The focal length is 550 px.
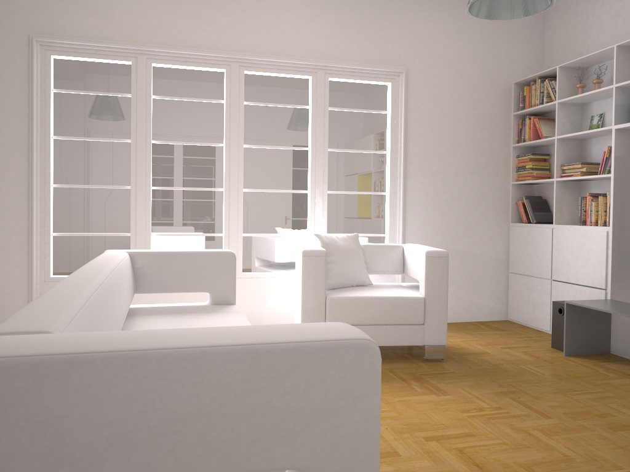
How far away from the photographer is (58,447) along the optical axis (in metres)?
0.96

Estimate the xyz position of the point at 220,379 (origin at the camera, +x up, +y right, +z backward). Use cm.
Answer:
(-29, -18, -104)

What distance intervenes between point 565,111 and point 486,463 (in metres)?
3.71

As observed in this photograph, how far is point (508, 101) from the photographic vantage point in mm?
5649

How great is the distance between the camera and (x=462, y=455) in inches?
98.4

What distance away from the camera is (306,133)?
16.9 feet

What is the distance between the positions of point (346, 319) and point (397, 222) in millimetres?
1669

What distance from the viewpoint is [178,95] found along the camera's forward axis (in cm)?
483

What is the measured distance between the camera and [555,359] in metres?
4.19

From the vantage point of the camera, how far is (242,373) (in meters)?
1.05

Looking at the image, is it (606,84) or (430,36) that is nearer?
(606,84)

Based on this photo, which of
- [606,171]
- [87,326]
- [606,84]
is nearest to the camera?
[87,326]

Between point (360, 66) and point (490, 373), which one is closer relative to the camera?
point (490, 373)

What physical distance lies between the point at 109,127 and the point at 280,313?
224 cm

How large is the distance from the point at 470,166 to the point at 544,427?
320cm

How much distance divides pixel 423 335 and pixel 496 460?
1594 mm

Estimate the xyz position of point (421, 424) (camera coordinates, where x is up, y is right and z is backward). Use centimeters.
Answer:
(-105, 55, -285)

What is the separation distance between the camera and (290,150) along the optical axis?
511 cm

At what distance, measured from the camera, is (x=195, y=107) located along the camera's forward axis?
4.87 m

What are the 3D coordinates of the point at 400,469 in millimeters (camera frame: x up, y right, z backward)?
(-1057, 370, -2349)

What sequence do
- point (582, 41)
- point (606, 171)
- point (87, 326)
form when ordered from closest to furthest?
point (87, 326) < point (606, 171) < point (582, 41)

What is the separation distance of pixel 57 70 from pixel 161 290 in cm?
241

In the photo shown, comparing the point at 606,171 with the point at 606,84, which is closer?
the point at 606,171
